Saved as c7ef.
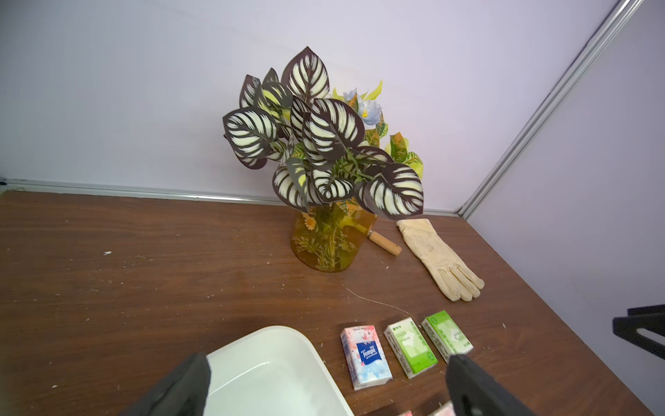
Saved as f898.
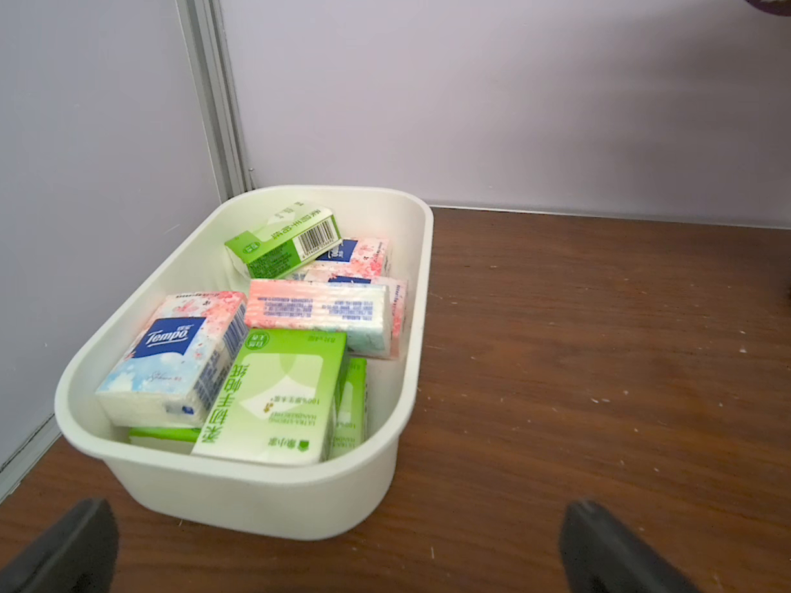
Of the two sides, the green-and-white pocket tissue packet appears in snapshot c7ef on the right.
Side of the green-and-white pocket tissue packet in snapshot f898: left.
